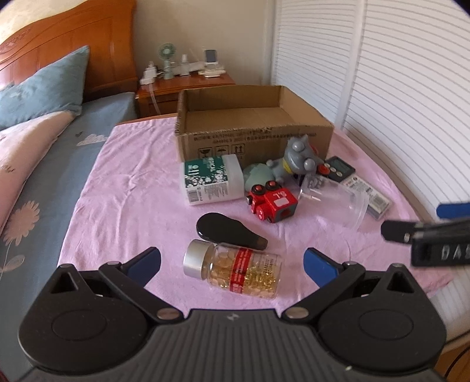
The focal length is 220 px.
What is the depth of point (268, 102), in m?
0.518
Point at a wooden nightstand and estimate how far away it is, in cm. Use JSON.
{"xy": [167, 90], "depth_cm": 89.1}
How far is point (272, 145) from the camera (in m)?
0.324
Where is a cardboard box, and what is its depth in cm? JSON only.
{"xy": [247, 121], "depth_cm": 45.4}
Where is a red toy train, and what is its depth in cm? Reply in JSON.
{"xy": [271, 202], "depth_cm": 26.6}
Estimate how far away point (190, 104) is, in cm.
48.4
